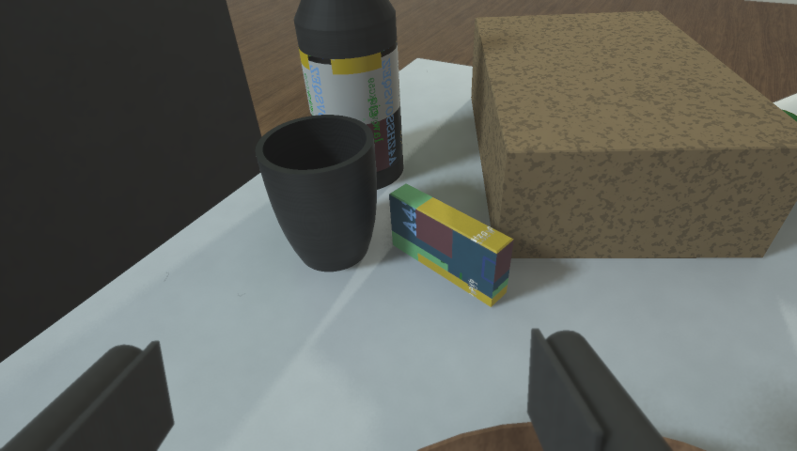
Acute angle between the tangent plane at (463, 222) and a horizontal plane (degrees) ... 0
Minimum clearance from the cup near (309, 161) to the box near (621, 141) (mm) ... 73
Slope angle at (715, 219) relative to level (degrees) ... 90
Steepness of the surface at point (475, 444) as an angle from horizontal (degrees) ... 44
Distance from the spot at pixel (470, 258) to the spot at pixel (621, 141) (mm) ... 103
